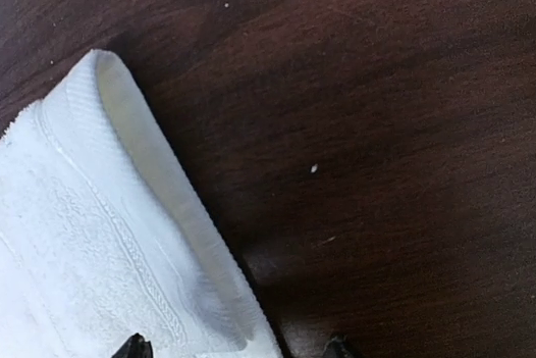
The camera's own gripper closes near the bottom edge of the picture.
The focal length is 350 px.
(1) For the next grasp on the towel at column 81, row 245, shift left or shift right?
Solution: left
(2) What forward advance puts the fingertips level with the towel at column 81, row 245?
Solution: It's 3.3 cm.
